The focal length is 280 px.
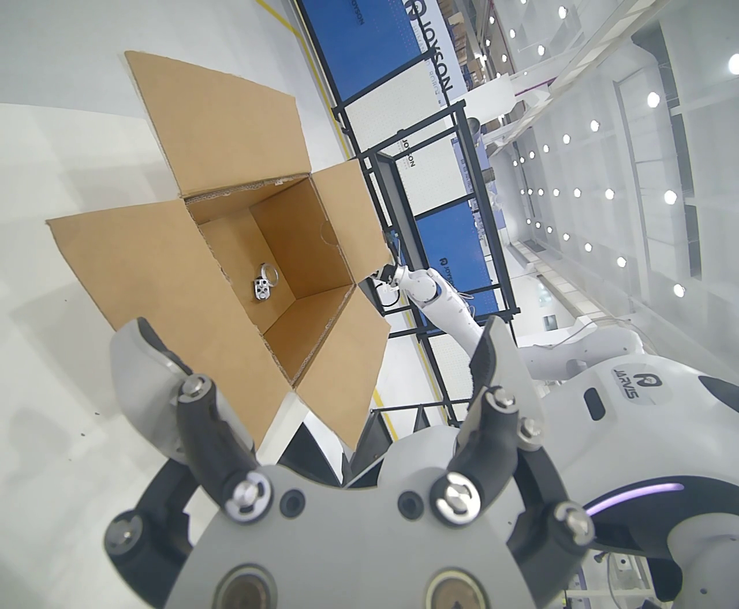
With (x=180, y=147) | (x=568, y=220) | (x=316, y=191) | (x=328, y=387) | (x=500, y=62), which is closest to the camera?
(x=180, y=147)

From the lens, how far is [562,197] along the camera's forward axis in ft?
16.401

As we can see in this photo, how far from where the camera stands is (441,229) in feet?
9.993

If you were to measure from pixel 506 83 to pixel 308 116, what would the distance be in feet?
10.168

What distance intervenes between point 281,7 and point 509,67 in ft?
11.949

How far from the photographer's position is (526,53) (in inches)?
153.86

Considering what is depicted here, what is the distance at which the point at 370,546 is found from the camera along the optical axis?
51mm

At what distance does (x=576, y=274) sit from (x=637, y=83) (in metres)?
3.025

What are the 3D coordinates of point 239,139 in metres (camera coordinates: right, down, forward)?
(-0.132, -0.197, 0.312)

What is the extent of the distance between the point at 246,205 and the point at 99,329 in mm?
308

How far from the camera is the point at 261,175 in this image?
1.151 feet

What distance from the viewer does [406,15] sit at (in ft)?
8.015

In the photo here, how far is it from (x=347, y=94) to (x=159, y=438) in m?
3.648

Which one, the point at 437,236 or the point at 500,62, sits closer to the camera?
the point at 437,236

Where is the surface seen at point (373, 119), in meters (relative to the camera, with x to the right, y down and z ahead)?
(0.218, -2.021, 2.872)

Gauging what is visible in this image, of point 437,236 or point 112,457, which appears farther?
point 437,236

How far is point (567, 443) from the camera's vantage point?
0.405m

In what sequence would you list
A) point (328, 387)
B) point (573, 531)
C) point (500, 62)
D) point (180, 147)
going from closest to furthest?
point (573, 531)
point (180, 147)
point (328, 387)
point (500, 62)

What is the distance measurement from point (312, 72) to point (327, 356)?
11.324 ft

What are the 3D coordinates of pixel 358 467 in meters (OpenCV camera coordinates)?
(0.031, 0.974, 1.684)

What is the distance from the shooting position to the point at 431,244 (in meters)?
3.138

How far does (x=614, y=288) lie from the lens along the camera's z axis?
4.404 meters

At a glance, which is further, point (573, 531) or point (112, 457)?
point (112, 457)
